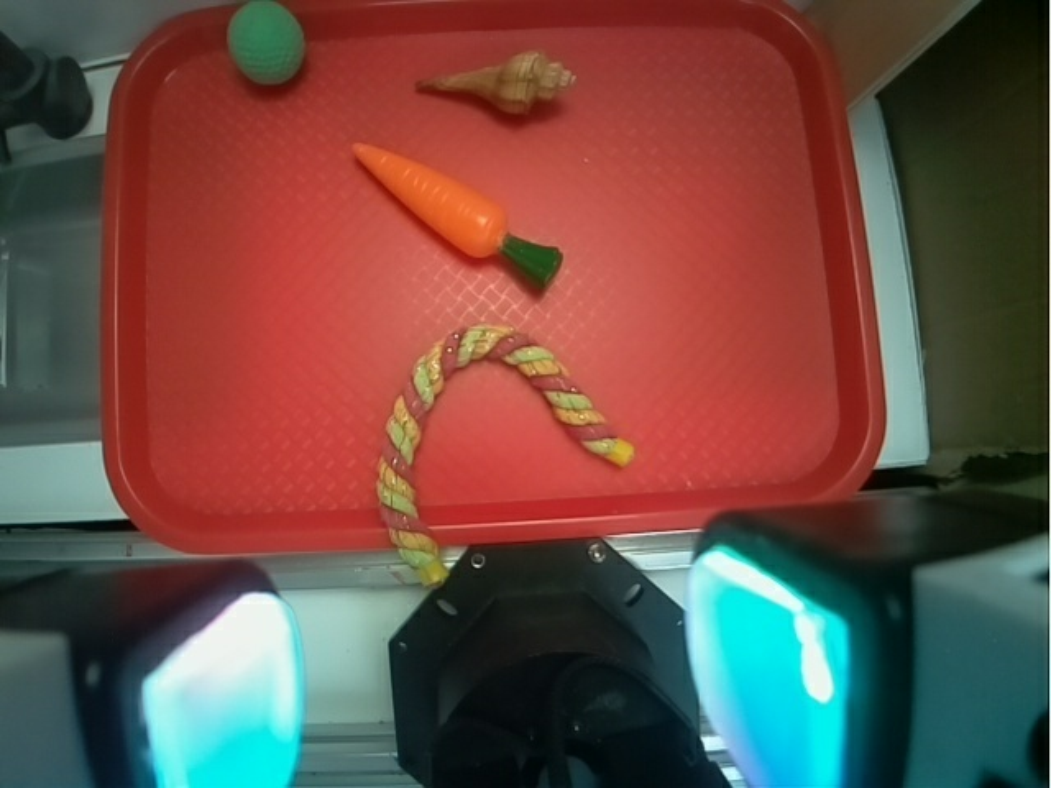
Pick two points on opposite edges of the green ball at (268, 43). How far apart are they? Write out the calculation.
Actual span ≈ 3.9 cm
Opposite edges: (229, 43), (304, 43)
Span in the image = 304 − 229 = 75 px
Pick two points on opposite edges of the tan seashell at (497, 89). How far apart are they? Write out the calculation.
Actual span ≈ 2.3 cm
Opposite edges: (492, 68), (504, 112)
Span in the image = √((504 − 492)² + (112 − 68)²) = 46 px
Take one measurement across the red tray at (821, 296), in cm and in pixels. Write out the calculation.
Actual span ≈ 40.2 cm
Opposite edges: (103, 283), (866, 256)
Span in the image = √((866 − 103)² + (283 − 256)²) = 763 px
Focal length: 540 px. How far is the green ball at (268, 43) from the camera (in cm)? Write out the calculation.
Distance from the camera = focal length × actual span / span in the image = 540 × 3.9 / 75 = 28.1 cm
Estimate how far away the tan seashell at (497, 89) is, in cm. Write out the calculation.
Distance from the camera = focal length × actual span / span in the image = 540 × 2.3 / 46 = 27.0 cm
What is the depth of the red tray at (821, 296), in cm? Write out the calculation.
Distance from the camera = focal length × actual span / span in the image = 540 × 40.2 / 763 = 28.5 cm
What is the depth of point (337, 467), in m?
0.28
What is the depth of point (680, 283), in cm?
28.7
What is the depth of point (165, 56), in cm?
28.8
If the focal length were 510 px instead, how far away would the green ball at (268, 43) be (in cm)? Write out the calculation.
Distance from the camera = focal length × actual span / span in the image = 510 × 3.9 / 75 = 26.5 cm
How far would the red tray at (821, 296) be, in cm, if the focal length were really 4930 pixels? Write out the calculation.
Distance from the camera = focal length × actual span / span in the image = 4930 × 40.2 / 763 = 259.7 cm
